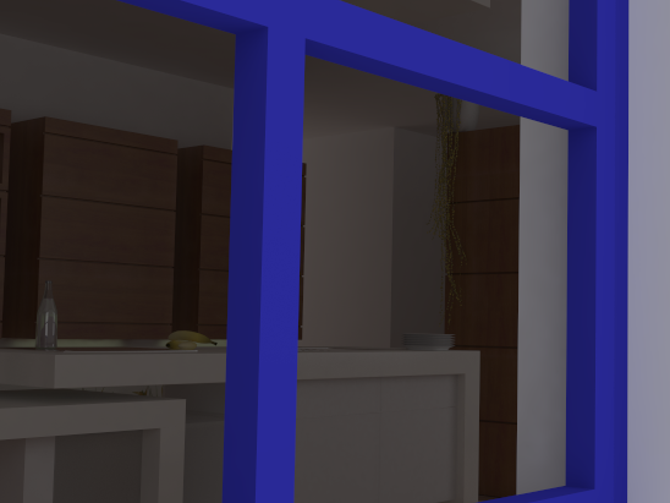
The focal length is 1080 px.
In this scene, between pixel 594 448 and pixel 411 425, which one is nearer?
pixel 594 448

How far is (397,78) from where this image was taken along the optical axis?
2.49 feet

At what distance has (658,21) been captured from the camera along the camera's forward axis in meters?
0.94

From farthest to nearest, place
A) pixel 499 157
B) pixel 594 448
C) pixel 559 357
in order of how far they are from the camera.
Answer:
pixel 499 157 > pixel 559 357 > pixel 594 448

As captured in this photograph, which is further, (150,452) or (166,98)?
(166,98)

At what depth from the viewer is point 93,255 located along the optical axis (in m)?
6.17

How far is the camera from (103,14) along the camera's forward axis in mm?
5742

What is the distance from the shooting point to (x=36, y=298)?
19.4ft

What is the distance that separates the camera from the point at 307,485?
13.4ft

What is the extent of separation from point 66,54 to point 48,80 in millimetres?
209

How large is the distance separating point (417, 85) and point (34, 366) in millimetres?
2779

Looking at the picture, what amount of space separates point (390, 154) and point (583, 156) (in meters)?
7.81

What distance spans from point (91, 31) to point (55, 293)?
1455mm

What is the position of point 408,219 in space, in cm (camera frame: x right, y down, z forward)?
(60, -26, 879)

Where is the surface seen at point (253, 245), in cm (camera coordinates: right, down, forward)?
(-5, 0, 63)

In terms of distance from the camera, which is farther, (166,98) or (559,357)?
(166,98)

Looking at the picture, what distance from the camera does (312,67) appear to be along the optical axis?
6778 millimetres

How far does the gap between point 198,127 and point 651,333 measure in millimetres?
6462

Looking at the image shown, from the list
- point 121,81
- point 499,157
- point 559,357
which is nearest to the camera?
point 559,357

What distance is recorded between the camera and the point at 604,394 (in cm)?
91

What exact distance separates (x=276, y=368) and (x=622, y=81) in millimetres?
484

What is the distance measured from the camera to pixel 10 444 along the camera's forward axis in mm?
3402

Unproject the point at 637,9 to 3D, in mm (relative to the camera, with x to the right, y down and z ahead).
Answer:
(272, -218, 960)
